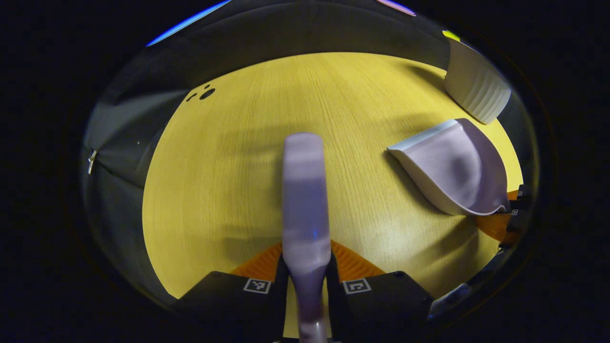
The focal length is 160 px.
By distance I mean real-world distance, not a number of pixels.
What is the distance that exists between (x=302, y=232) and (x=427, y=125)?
30.6 centimetres

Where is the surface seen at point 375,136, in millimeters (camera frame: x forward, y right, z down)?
(214, 111, -69)

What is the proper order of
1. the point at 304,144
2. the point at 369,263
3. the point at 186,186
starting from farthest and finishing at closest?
1. the point at 186,186
2. the point at 304,144
3. the point at 369,263

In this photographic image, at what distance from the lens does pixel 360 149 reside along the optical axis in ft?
0.683

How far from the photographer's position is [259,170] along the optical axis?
0.217 meters

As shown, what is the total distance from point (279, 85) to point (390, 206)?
1.161ft

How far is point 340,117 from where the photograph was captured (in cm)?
23.6

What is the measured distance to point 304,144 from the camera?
0.472 feet

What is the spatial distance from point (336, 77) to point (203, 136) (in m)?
0.342

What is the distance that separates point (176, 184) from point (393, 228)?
1.253 ft

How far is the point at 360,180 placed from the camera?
19.1 cm

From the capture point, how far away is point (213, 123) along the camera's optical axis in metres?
0.281

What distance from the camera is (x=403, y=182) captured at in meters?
0.180

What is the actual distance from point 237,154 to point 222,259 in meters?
0.192

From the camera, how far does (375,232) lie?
161 mm

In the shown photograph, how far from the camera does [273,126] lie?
0.246 meters

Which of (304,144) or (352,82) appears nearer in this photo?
(304,144)

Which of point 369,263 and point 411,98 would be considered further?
point 411,98

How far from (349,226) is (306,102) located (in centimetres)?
25.1

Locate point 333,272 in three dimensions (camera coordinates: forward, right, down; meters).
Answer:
(0.085, 0.020, 0.078)

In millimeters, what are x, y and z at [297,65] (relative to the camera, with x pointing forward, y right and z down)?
(337, -21, -359)

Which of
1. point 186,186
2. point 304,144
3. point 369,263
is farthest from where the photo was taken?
point 186,186

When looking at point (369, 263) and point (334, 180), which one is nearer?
point (369, 263)
